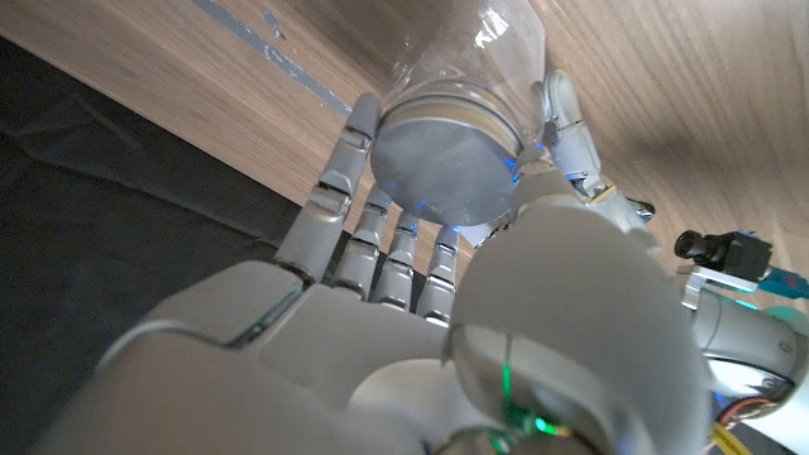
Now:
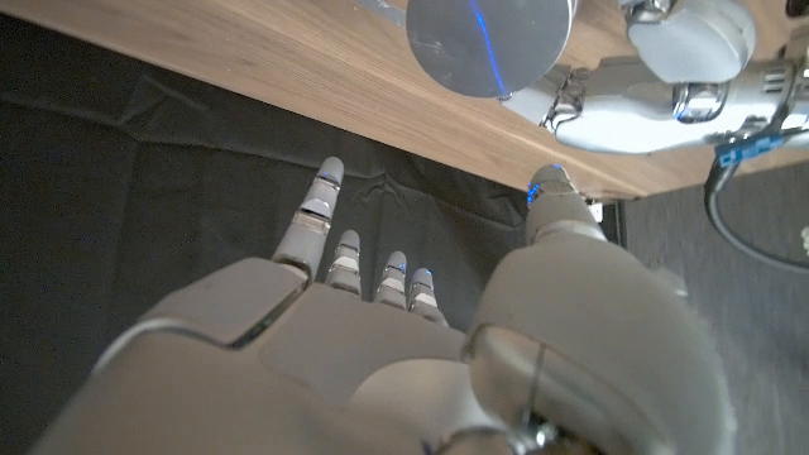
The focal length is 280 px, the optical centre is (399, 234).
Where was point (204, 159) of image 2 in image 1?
[109, 196]
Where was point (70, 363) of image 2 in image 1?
out of view
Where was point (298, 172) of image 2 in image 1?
[224, 234]
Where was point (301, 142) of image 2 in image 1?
[239, 206]
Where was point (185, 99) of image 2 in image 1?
[115, 128]
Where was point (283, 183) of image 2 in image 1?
[201, 245]
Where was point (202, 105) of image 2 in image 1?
[134, 140]
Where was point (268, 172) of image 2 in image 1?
[187, 228]
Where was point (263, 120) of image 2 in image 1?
[203, 173]
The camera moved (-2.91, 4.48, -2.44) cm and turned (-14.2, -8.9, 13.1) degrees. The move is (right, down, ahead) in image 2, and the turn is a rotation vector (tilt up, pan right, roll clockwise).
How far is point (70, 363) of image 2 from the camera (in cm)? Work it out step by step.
Match in image 1: out of view, so can't triangulate
Depth by eye ≈ 35.0 cm
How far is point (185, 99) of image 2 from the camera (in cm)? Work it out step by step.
Match in image 1: (115, 128)
Lens distortion: small, but non-square pixels can throw off triangulation
Depth by eye ≈ 42.1 cm
